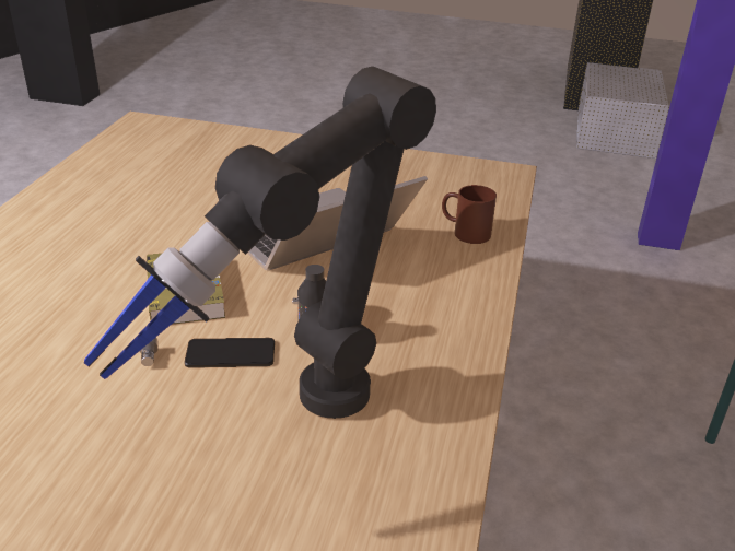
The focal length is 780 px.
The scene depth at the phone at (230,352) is 1.3 meters.
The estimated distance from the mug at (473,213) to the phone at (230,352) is 0.6 meters.
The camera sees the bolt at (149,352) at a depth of 1.3 meters.
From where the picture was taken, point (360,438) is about 1.1 meters away.
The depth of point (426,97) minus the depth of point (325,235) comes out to -0.5 meters.
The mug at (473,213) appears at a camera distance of 1.6 meters.
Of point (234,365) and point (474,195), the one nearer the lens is point (234,365).
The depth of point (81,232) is 1.6 meters.
